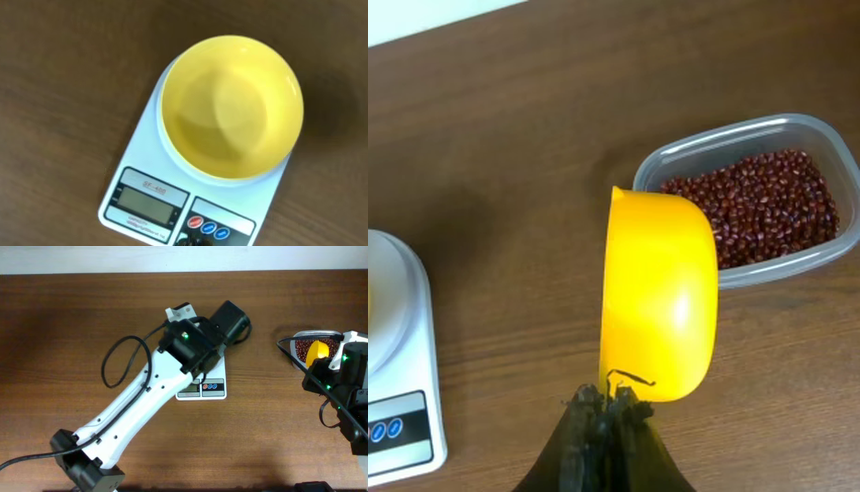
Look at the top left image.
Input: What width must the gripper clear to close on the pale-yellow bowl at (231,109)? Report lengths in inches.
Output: approx. 4.7 inches
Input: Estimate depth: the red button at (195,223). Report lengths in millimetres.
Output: approx. 323 millimetres
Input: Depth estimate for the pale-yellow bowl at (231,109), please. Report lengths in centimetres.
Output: approx. 31.2 centimetres
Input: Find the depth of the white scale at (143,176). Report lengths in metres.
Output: approx. 0.316 metres
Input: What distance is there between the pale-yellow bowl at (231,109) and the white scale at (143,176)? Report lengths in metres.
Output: approx. 0.106 metres
